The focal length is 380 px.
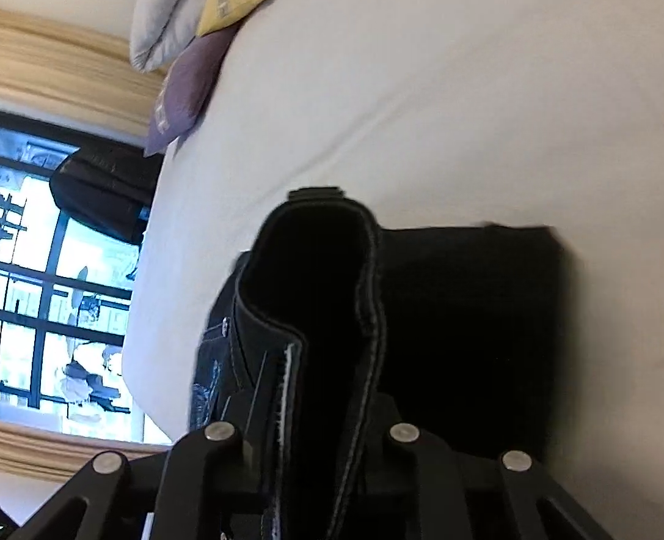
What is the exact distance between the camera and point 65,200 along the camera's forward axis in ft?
5.374

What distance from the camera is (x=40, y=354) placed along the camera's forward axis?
2.215 meters

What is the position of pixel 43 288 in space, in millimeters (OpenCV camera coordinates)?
(-2028, 145, 2083)

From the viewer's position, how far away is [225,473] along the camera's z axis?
6.9 centimetres

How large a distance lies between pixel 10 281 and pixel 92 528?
290.4 cm

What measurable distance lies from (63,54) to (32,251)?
140.5 cm

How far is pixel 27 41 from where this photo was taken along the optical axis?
154.0 centimetres

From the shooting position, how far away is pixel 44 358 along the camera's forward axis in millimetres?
2237

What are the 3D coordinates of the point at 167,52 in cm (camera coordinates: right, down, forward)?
(-71.0, -95.3, 134.0)

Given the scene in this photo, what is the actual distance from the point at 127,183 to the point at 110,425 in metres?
2.030

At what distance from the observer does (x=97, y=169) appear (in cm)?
166.3

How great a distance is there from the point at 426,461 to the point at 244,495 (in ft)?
0.126

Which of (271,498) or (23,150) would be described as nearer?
(271,498)

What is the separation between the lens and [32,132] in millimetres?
1793

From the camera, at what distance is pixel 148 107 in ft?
6.913

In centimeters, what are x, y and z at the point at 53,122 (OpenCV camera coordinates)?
(-182.8, -97.0, 184.3)

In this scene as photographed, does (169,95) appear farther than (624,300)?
Yes

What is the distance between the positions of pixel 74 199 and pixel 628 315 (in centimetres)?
217.1

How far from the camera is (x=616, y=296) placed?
10.6 centimetres

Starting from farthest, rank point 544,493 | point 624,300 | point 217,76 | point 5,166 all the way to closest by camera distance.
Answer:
point 5,166
point 217,76
point 624,300
point 544,493

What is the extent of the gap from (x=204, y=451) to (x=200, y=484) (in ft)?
0.035

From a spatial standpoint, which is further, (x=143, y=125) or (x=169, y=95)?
(x=143, y=125)

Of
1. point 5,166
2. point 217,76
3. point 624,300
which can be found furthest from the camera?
point 5,166
